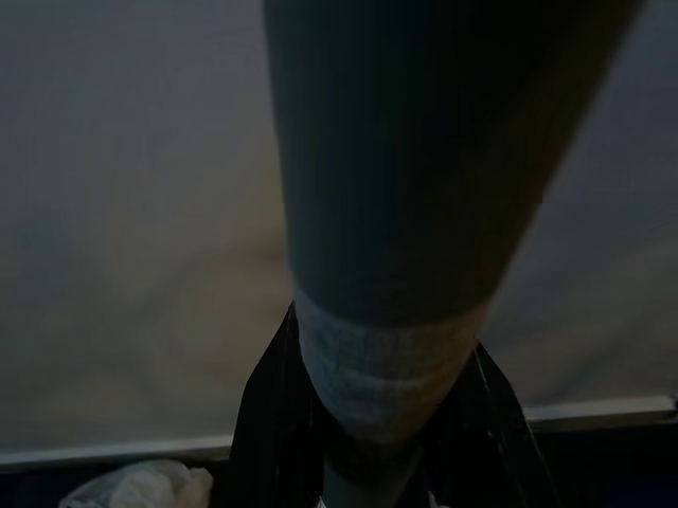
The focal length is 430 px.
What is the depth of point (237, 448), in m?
0.062
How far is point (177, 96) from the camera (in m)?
0.199
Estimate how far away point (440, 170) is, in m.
0.047
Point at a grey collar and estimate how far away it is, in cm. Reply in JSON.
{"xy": [381, 370], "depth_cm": 5.7}
